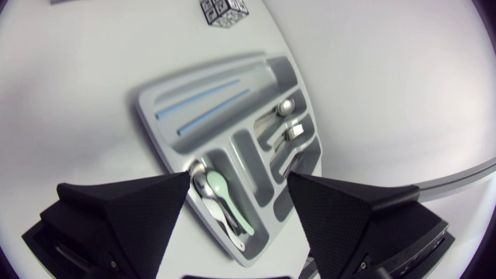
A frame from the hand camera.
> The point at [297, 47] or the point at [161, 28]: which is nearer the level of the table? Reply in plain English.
The point at [161, 28] is lower.
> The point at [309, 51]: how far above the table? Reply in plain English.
It's 6.1 centimetres up.
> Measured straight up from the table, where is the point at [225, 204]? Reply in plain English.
It's 1.7 centimetres up.
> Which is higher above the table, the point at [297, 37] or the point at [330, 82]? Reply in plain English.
It's the point at [330, 82].
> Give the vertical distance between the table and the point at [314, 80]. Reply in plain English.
It's 3.6 centimetres up.
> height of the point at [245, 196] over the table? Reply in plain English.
It's 3.4 centimetres up.
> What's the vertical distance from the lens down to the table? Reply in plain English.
It's 20.0 centimetres up.
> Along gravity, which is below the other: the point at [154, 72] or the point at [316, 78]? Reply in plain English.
The point at [154, 72] is lower.
